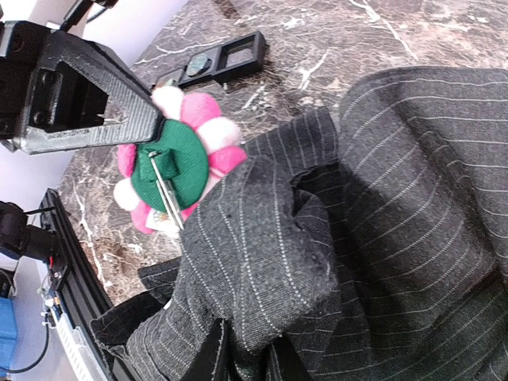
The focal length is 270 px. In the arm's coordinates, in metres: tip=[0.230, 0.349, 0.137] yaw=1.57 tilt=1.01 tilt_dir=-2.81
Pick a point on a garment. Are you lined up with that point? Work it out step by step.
Garment: at (353, 242)
Spot straight below the gripper: (319, 322)
Gap right in the picture ≈ 0.037 m
Gap up in the picture ≈ 0.044 m
Picture right, in the arm's axes = (cos(yaw), sin(yaw)) = (cos(1.57), sin(1.57)) = (0.001, 1.000)
Picture up, in the arm's axes = (-sin(yaw), cos(yaw)) = (-1.000, 0.001)
Move = gap right * picture right + gap up * picture up = 0.037 * (0.001, 1.000) + 0.044 * (-1.000, 0.001) = (-0.044, 0.037) m
Goal = tip + move = (0.230, 0.349) + (-0.044, 0.037) = (0.186, 0.386) m
Distance to move = sqrt((-0.044)^2 + 0.037^2) = 0.057 m
Lined up (within 0.02 m)? 0.057 >= 0.02, so no
